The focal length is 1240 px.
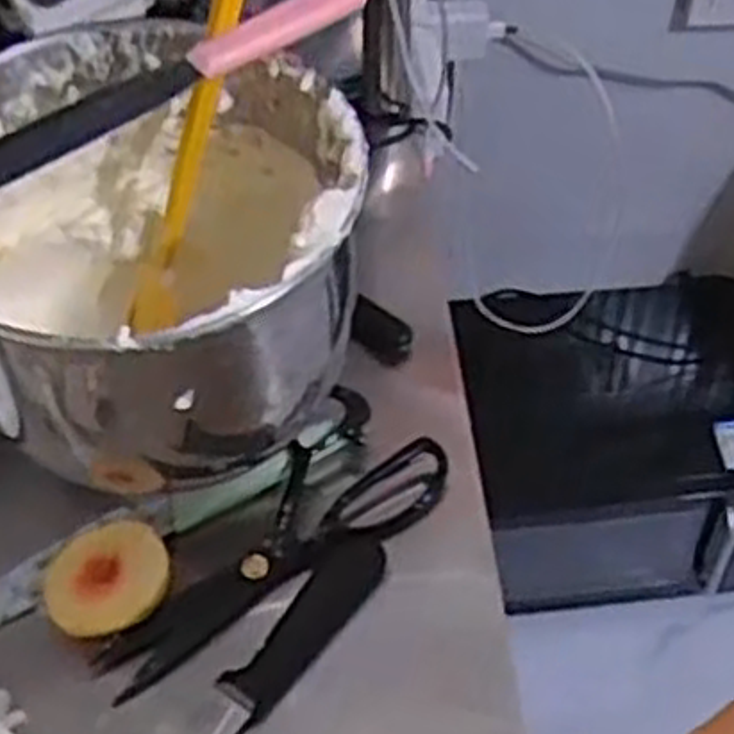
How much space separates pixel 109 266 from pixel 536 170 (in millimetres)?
700

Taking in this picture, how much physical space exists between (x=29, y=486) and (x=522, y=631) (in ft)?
2.655

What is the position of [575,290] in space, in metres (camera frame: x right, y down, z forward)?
(0.247, -0.090, 1.439)

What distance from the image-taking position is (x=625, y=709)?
1434 millimetres

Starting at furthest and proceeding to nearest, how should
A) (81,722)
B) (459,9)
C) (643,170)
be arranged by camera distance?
(643,170) > (459,9) > (81,722)

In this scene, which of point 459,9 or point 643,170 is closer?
point 459,9

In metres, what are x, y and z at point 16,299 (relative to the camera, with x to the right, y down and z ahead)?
(-0.200, -0.039, 0.732)

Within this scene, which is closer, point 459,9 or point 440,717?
point 440,717

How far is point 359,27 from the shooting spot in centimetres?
89.8

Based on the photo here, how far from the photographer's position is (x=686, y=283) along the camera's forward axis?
4.779 feet

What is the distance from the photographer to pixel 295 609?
2.259 ft

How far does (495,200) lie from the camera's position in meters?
1.347

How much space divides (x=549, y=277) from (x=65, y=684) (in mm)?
891

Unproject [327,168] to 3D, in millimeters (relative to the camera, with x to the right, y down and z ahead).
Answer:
(-21, -108, 674)

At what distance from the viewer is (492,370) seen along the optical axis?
4.341ft

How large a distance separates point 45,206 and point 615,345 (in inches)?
31.37

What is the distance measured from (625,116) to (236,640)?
814mm

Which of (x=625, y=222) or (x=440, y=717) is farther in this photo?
(x=625, y=222)

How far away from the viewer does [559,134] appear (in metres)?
1.302

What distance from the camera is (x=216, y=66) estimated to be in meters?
0.649

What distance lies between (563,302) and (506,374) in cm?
17.4

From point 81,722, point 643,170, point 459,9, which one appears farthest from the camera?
point 643,170

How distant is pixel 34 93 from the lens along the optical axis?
2.270 feet
